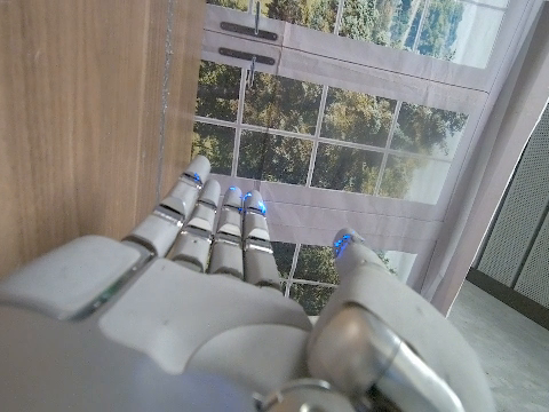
how far away is the point at x=528, y=38 from the camera in this shot
[centimetres] Tell me briefly.
Along the camera's viewing axis, the point at x=528, y=38 is 64.8 cm out.
depth from camera for the point at x=307, y=66
[centimetres] Tell me briefly.
In this image, the depth of the point at x=307, y=66 is roughly 60.1 cm.
is the point at x=312, y=271 more distant from the lens than the point at x=291, y=111
Return a boolean.
true
Report the depth value at the point at x=464, y=303. [centimetres] Tell me briefly.
The point at x=464, y=303 appears at a camera distance of 115.1 cm.
How far from the point at x=312, y=271 is the point at x=530, y=149 (centimetres)? Tell me briefly.
The distance separating the point at x=530, y=149 and the point at x=312, y=271 is roughly 126.0 cm.
The point at x=530, y=149 is how far from the camera (centimetres)? Tell me briefly.
The distance between the lens and the point at x=530, y=149 is 123.0 cm.
Depth estimate for the point at x=510, y=223, please. [centimetres] Tell me briefly.
The distance from the camera to the point at x=510, y=223 is 127.1 cm.
